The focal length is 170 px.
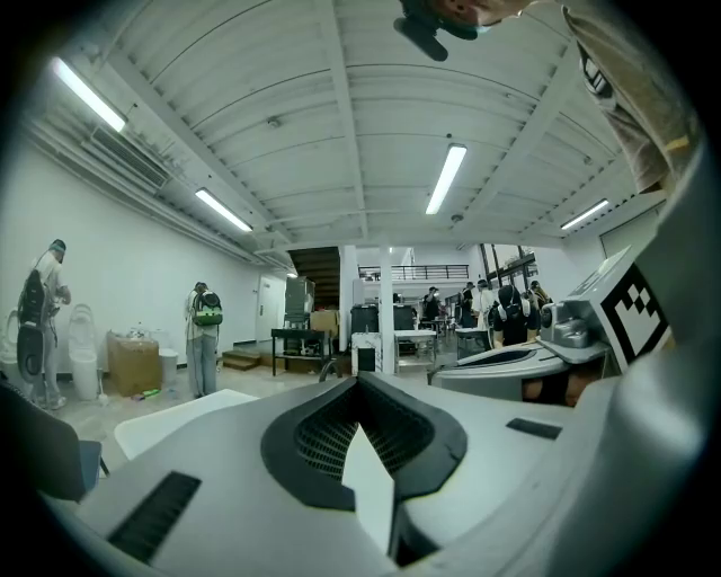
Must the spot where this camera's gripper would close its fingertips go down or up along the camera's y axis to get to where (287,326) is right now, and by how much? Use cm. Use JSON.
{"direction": "down", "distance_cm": 67.6}

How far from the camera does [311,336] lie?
9.159ft

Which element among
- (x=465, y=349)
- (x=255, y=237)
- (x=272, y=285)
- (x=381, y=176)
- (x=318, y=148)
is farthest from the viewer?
(x=272, y=285)

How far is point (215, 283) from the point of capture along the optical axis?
3153 mm

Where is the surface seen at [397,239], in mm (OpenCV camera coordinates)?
(756, -1095, 3521)

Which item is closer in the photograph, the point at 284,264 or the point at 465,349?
the point at 465,349

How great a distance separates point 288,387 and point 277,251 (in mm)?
3308

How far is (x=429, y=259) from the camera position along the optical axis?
6.208 m

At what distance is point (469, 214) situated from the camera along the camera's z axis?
265.9cm

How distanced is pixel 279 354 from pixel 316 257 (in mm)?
2499

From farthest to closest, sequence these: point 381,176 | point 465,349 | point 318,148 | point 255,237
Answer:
point 255,237
point 465,349
point 381,176
point 318,148

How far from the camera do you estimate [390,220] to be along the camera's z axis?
10.531 ft

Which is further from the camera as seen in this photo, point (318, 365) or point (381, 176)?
point (318, 365)

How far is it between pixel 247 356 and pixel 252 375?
2.339ft

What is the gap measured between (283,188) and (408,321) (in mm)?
3346

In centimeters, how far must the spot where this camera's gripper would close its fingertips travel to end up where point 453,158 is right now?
213.6

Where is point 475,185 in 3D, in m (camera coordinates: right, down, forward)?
(1.755, -1.620, 2.087)

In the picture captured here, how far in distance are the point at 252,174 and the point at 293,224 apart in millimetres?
1431

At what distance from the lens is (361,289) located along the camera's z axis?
5205 millimetres

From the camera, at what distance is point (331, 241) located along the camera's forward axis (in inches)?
140.70

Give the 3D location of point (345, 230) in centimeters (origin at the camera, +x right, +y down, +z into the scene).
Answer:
(-35.5, -130.0, 355.2)

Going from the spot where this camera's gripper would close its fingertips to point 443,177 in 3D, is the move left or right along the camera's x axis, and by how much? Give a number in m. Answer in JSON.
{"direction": "right", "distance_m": 0.949}

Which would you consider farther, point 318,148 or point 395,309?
point 395,309

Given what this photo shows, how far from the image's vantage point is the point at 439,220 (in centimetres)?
316.1

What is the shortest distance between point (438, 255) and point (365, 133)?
18.436 feet

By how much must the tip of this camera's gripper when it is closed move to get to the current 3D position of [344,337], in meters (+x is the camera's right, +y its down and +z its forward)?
(-0.382, 0.949, 3.429)

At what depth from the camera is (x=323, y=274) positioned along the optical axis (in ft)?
15.352
